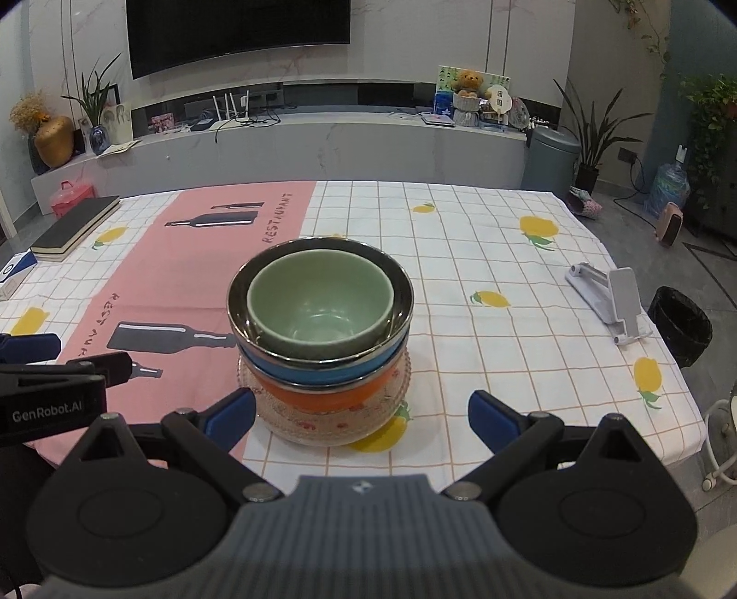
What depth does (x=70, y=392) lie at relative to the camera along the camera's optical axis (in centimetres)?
11.1

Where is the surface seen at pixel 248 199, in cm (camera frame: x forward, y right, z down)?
(58.5, -20.9, -20.3)

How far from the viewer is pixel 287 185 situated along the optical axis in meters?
0.627

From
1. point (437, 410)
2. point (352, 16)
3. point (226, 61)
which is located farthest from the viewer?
point (226, 61)

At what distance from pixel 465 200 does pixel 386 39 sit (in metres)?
1.327

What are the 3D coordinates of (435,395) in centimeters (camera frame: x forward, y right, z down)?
(30.4, 6.5, 7.7)

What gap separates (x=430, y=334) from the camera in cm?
35.9

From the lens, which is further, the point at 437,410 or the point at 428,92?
the point at 428,92

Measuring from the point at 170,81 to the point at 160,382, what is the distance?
1923mm

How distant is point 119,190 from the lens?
156.0 centimetres

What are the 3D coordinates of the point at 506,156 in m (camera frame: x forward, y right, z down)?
(1.469, 0.702, -0.754)

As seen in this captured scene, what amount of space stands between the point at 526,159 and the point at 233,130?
143.2 cm

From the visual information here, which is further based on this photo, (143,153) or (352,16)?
(143,153)

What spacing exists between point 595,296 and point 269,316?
420mm

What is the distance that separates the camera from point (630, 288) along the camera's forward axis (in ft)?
1.164

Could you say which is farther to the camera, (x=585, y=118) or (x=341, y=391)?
(x=585, y=118)

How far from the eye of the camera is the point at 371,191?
23.92 inches

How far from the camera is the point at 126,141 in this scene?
150.6 cm

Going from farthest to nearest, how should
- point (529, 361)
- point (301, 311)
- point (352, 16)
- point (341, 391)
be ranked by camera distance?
point (352, 16) → point (529, 361) → point (301, 311) → point (341, 391)

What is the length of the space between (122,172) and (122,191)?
0.128 m

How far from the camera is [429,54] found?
4.432ft

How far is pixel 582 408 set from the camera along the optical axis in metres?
0.286

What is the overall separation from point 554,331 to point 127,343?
50.2 cm
